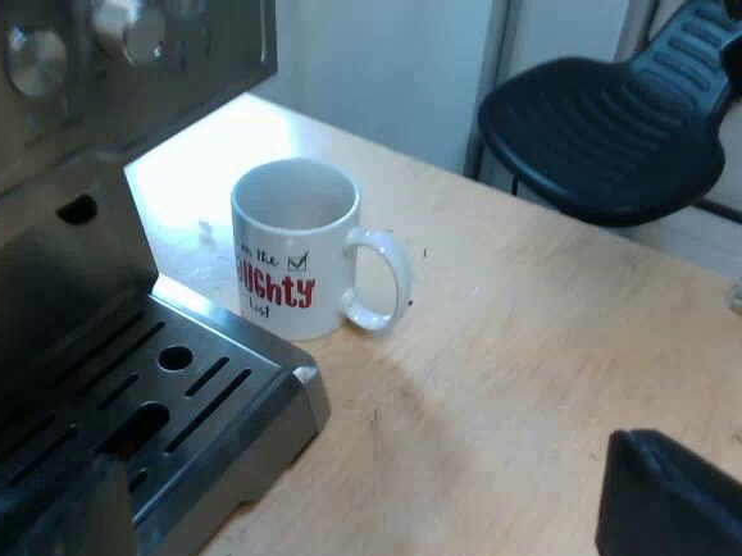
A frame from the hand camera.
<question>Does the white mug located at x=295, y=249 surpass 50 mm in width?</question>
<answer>Yes</answer>
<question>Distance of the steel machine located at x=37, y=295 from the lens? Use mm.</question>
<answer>About 401 mm</answer>
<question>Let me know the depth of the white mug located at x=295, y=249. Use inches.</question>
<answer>About 18.1 in</answer>
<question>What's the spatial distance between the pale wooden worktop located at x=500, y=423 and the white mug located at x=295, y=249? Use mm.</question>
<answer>About 164 mm</answer>
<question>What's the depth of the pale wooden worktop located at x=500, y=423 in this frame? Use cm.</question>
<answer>About 47.7 cm</answer>
